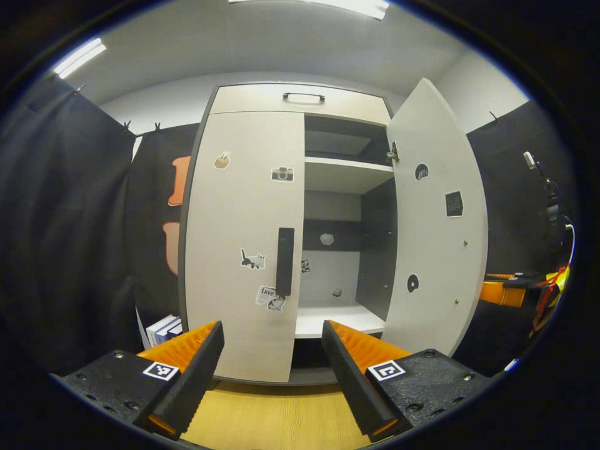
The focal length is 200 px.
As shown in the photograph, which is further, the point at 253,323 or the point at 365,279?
the point at 365,279

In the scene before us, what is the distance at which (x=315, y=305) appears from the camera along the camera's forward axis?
2.165 feet

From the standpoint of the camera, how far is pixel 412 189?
15.52 inches

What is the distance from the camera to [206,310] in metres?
0.373

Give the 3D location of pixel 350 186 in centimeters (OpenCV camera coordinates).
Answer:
(17.1, -14.5, 64.4)

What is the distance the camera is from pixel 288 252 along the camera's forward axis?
0.368 meters

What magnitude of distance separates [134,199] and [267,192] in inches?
37.92

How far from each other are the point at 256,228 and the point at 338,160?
0.266 meters

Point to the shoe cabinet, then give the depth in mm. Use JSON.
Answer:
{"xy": [300, 100], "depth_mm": 452}

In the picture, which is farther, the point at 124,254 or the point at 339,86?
the point at 124,254

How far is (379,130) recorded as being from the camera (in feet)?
1.660

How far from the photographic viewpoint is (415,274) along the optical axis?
367mm

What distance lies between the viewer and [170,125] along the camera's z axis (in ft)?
3.075

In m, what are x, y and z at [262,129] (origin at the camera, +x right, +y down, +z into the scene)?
(-0.083, -0.263, 0.428)

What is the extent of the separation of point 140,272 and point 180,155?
78.3 cm

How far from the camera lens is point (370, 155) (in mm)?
602

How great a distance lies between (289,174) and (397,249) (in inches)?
13.01

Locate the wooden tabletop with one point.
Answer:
(264, 425)

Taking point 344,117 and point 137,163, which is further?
point 137,163
